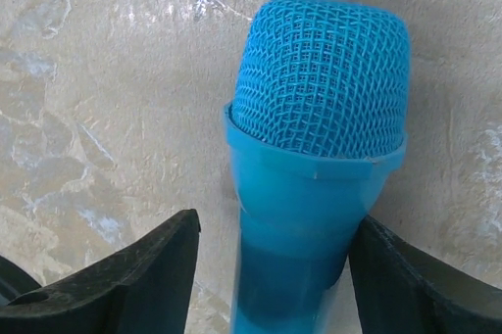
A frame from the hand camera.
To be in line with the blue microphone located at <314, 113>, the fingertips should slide 0.4 inches to the right.
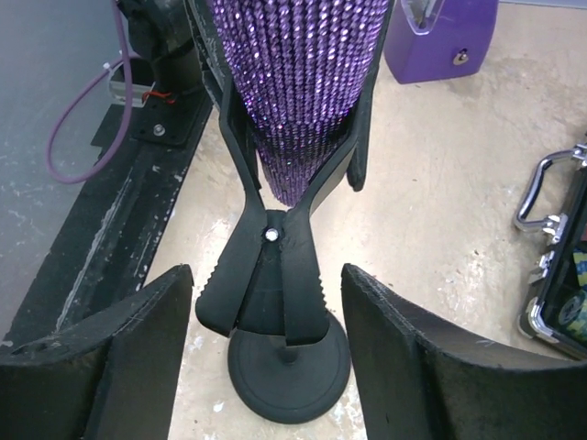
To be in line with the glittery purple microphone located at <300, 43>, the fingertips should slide 0.4 inches to the right.
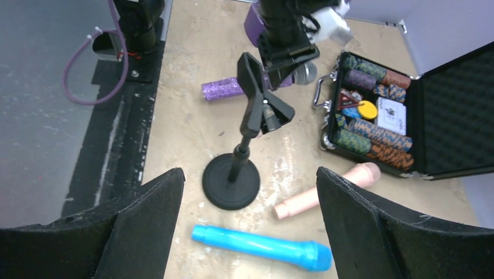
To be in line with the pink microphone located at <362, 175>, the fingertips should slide 8.7 inches to the right.
